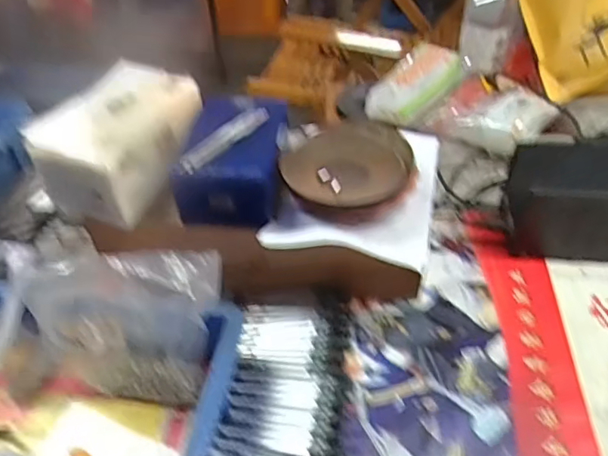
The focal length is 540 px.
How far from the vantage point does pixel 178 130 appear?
53.9 cm

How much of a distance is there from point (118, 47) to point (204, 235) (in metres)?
1.176

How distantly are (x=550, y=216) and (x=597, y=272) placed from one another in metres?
0.081

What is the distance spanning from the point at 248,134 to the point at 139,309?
0.637 ft

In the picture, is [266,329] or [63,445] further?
[266,329]

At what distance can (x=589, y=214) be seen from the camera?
21.56 inches

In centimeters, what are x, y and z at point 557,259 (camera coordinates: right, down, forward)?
(28.7, 3.6, 60.6)

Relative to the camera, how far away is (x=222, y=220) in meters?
0.516

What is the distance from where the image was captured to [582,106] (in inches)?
29.98

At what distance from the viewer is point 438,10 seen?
1551 millimetres

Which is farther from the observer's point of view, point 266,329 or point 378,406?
point 266,329

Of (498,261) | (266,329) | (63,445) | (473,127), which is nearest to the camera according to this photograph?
(63,445)

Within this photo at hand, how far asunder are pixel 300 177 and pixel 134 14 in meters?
1.205

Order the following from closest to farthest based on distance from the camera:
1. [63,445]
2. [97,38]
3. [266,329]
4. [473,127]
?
[63,445] → [266,329] → [473,127] → [97,38]

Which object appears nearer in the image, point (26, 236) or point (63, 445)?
point (63, 445)

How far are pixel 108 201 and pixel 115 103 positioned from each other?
0.095 m

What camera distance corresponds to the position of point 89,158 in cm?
48.0

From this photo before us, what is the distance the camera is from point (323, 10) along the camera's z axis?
2.261 metres

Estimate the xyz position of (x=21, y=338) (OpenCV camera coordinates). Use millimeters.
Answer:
(-253, 99, 497)

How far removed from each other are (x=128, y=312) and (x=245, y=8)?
7.146 ft

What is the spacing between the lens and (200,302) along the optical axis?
0.463 meters

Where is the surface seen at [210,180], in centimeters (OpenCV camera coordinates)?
(-8.4, -4.3, 49.0)

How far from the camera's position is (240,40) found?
2471 mm
